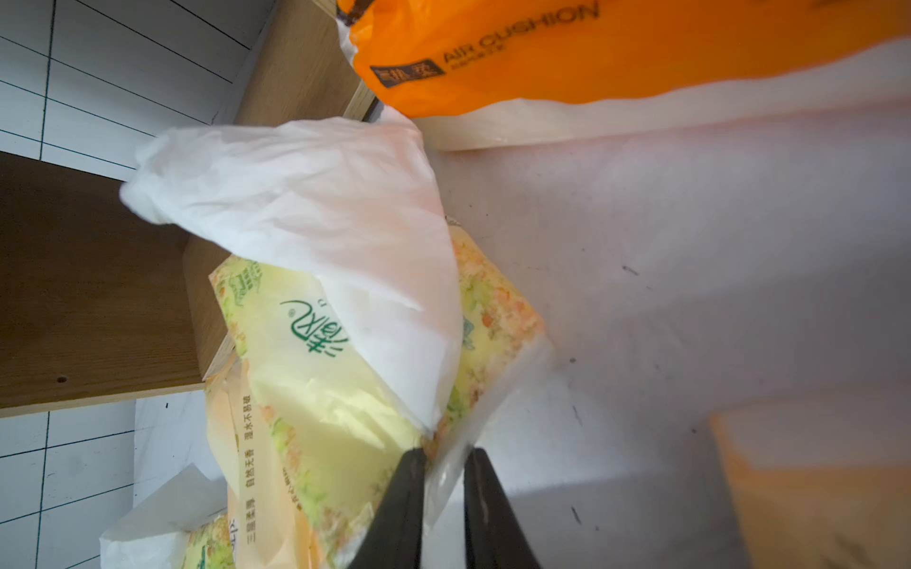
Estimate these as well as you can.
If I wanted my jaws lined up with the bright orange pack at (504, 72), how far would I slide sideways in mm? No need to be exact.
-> 15 mm to the right
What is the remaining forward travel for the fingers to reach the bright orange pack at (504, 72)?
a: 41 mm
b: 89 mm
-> a
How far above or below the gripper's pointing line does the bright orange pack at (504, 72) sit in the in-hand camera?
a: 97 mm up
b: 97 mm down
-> a
